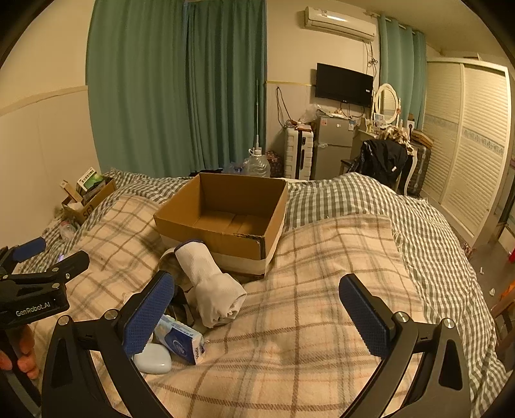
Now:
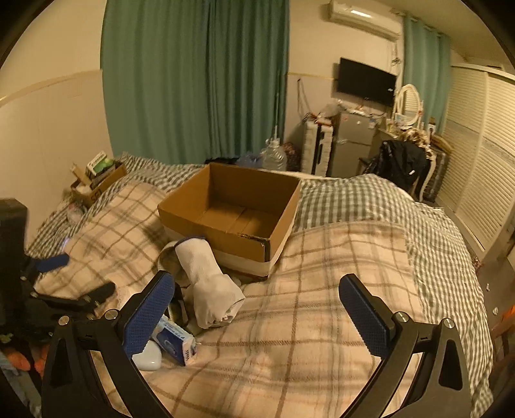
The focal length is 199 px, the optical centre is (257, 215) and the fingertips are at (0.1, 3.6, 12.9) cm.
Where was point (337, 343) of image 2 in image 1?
[339, 324]
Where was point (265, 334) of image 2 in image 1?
[270, 325]
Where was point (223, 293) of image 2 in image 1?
[225, 290]
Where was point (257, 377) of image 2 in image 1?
[268, 364]
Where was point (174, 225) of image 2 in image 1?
[170, 233]
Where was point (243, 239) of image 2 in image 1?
[239, 239]
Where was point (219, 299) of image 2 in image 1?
[222, 296]
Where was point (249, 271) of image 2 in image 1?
[246, 270]
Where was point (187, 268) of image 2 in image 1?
[188, 270]
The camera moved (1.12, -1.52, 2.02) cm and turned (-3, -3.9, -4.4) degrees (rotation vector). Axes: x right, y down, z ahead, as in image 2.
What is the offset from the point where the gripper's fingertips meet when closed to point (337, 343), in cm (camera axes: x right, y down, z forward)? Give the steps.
Same point in image 1: (339, 324)
Lens distortion: too large to triangulate
Depth ≈ 16.5 cm
Right of the camera ≈ 8.5 cm
Down from the camera ≈ 13.5 cm
Offset = (right, down, depth) - fingertips = (8.5, 13.5, 16.5) - (0.1, 3.6, 12.9) = (8.4, 9.9, 3.6) cm
Between the fingers? no
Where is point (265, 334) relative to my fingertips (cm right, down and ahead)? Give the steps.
Same point in image 1: (270, 325)
Lens distortion: too large to triangulate
Depth ≈ 19.7 cm
Right of the camera ≈ 0.9 cm
Down from the camera ≈ 13.6 cm
Offset = (right, down, depth) - fingertips = (0.9, 13.6, 19.7) - (0.1, 3.6, 12.9) = (0.8, 10.0, 6.8) cm
Between the fingers? no
